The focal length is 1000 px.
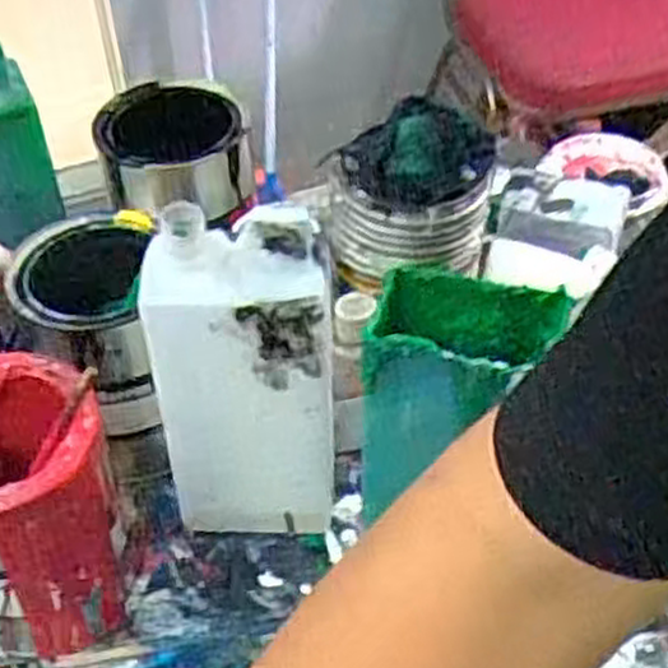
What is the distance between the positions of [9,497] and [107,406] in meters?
0.14

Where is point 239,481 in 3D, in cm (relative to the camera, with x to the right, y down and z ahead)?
(-5.7, 8.8, 58.2)

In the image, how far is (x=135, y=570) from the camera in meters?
0.59

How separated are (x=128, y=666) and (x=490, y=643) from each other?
312 millimetres

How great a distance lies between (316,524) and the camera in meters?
0.61

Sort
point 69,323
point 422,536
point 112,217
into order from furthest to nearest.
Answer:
point 112,217 → point 69,323 → point 422,536

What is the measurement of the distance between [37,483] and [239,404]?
12.1cm

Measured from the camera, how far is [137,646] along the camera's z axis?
56.8 centimetres

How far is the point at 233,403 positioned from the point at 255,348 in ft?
0.15

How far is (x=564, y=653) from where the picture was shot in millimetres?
321

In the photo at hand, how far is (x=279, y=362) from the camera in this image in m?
0.51

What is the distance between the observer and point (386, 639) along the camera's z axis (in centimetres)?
31.9

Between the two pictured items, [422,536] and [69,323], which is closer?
[422,536]

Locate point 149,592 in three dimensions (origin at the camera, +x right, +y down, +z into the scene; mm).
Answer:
(-112, 157, 586)

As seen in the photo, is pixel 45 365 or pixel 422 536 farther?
pixel 45 365

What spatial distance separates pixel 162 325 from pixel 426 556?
229 millimetres

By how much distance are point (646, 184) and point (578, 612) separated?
2.051 ft

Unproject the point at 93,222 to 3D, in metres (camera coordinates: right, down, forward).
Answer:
(-0.151, -0.069, 0.622)

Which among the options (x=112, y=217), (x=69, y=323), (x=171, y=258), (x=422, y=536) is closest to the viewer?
(x=422, y=536)

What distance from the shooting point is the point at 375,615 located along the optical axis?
1.052 ft

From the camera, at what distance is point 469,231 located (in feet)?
2.19

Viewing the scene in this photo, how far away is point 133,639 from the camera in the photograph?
1.868ft

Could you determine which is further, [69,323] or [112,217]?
[112,217]
